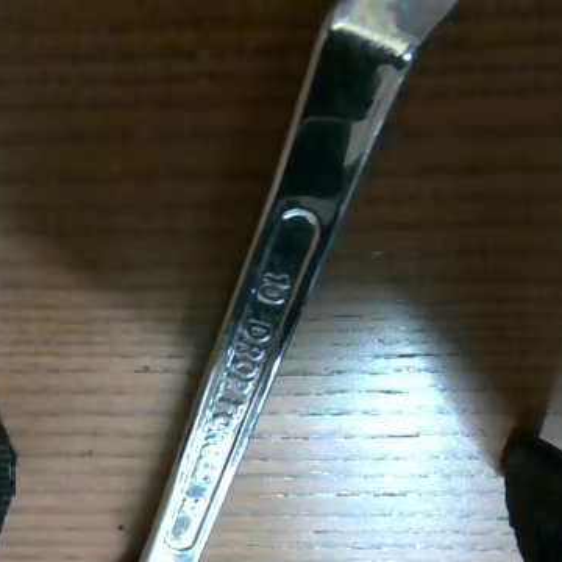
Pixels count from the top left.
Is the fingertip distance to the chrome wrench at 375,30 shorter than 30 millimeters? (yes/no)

no

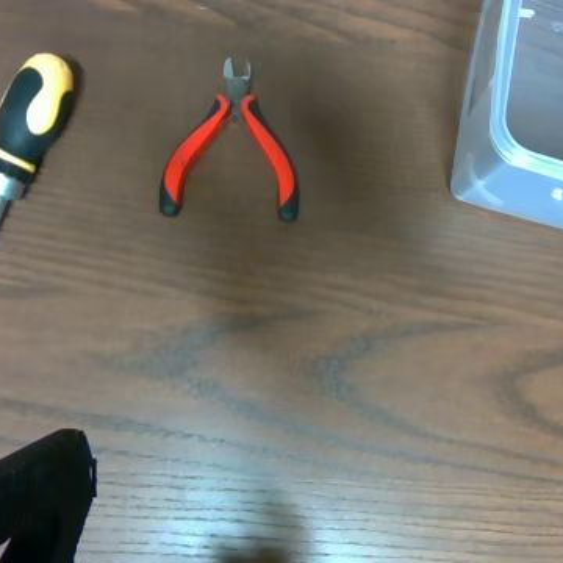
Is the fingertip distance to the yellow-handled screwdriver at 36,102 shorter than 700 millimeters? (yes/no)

yes

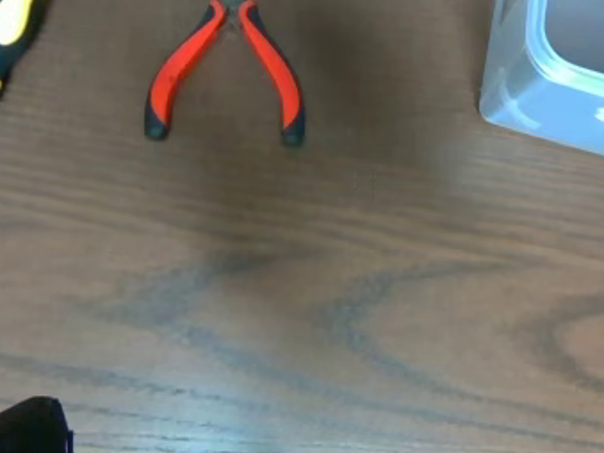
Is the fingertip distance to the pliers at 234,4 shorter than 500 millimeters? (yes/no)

yes

